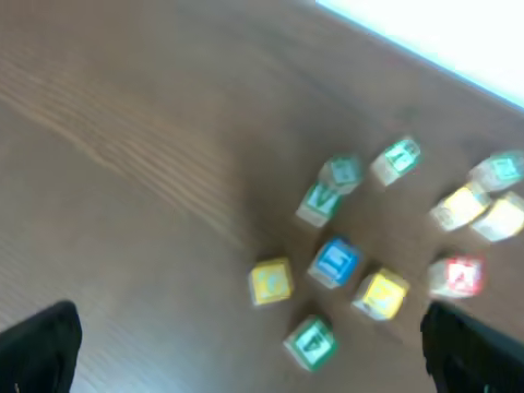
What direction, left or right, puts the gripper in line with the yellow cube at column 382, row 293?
right

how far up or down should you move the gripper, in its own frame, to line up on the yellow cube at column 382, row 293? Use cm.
14.7 down

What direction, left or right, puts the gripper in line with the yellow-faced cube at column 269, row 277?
right

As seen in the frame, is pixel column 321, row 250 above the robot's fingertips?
yes

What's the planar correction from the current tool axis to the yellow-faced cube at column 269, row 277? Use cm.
1.9 to the right, 13.2 down

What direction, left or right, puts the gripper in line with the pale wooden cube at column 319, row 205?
right

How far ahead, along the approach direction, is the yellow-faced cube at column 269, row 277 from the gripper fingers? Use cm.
18.2

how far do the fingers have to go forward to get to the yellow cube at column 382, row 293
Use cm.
17.9

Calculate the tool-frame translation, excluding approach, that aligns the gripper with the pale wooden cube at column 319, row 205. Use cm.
6.9 to the right, 8.8 down

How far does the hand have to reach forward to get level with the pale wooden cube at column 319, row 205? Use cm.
23.6

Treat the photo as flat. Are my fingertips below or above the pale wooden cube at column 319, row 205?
below

